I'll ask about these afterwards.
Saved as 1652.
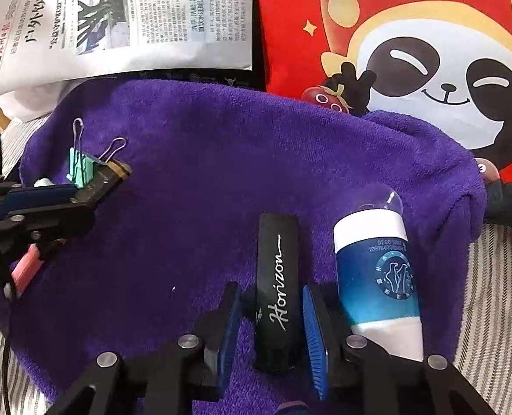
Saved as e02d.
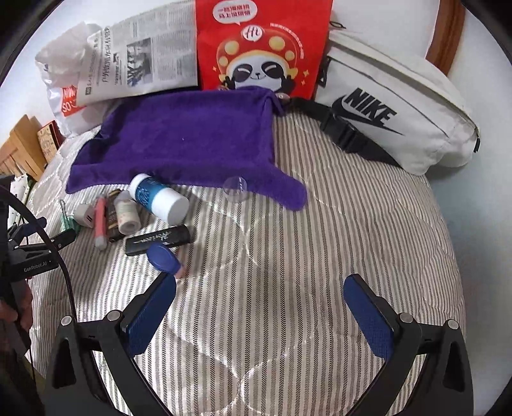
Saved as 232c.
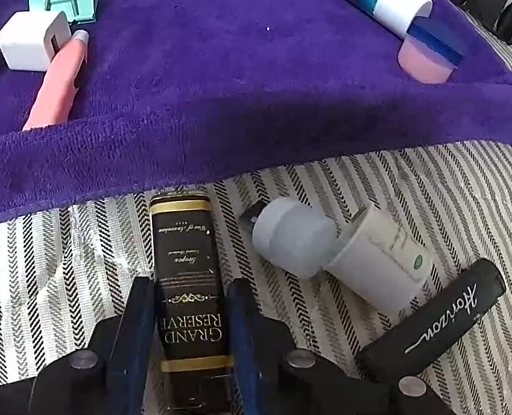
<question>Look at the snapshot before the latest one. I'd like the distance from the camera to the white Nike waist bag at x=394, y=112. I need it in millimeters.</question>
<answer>230 millimetres</answer>
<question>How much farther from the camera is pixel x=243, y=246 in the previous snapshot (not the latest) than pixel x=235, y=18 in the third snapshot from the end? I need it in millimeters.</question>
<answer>69 millimetres</answer>
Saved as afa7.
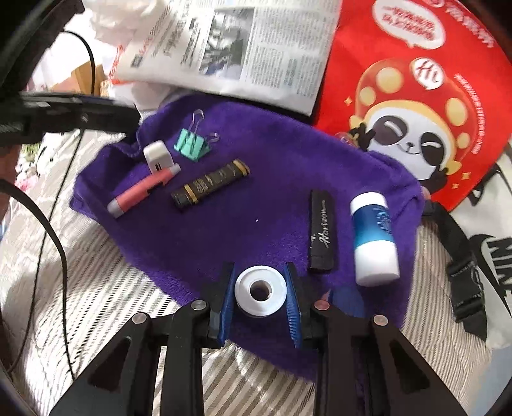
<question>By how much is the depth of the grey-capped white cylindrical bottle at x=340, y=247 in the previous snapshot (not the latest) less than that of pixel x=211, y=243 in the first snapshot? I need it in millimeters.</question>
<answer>27 millimetres</answer>
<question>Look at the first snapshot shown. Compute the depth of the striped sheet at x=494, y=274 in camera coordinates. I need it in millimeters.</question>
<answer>120 millimetres</answer>
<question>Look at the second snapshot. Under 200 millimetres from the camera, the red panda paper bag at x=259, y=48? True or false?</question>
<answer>false</answer>
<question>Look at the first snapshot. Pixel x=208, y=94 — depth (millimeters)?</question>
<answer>168 millimetres</answer>
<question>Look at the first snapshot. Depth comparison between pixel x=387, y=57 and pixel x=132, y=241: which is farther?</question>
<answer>pixel x=132, y=241</answer>
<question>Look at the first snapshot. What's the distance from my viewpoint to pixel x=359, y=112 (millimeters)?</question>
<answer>149 millimetres</answer>
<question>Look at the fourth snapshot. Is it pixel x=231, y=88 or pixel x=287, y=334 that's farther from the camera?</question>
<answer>pixel x=231, y=88</answer>
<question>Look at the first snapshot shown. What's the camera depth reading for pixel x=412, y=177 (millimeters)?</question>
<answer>132 millimetres</answer>
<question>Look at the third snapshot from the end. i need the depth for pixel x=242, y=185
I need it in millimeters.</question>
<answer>229 millimetres</answer>
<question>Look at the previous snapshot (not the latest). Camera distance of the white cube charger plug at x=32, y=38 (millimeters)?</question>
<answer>135 millimetres</answer>
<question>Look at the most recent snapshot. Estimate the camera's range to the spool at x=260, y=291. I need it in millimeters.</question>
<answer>104 millimetres</answer>
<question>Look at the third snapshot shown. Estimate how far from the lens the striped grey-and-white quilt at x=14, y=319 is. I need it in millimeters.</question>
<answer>108 millimetres</answer>
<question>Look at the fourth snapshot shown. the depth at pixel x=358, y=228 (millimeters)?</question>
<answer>146 millimetres</answer>
